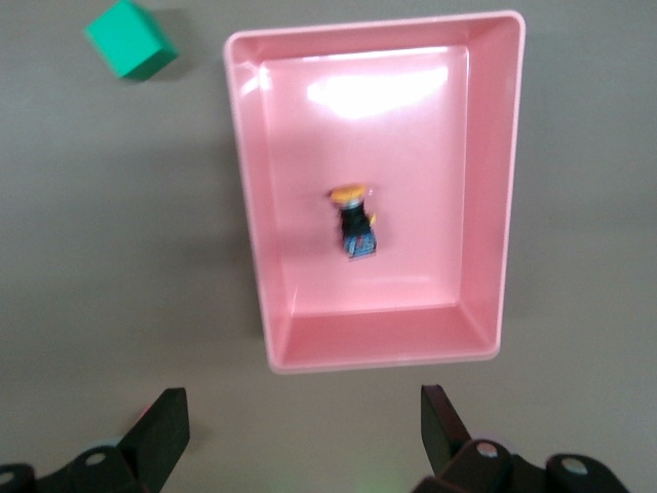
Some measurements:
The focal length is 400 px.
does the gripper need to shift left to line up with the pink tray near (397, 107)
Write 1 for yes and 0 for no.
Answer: 0
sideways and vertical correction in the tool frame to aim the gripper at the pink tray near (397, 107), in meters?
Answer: right: 0.085 / up: 0.178
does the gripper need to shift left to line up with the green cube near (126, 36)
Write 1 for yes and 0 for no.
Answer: 1
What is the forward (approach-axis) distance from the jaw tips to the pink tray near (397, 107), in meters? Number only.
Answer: 0.280
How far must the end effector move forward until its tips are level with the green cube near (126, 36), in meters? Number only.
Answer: 0.224
